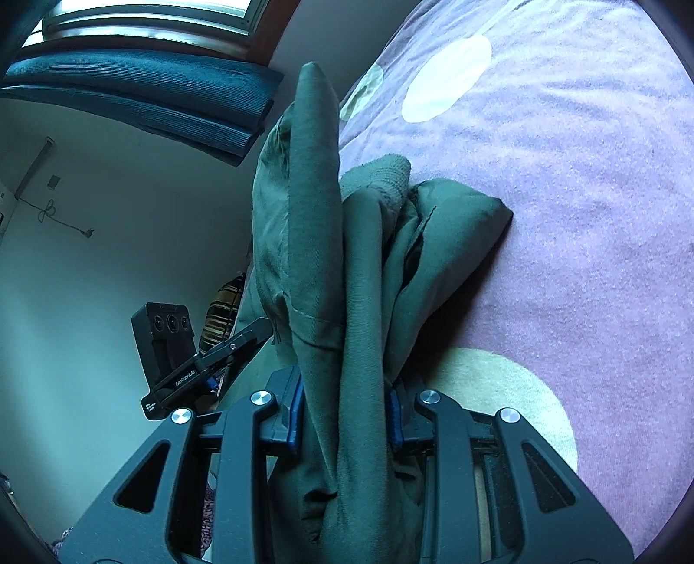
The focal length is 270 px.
Point to the green garment. -> (317, 208)
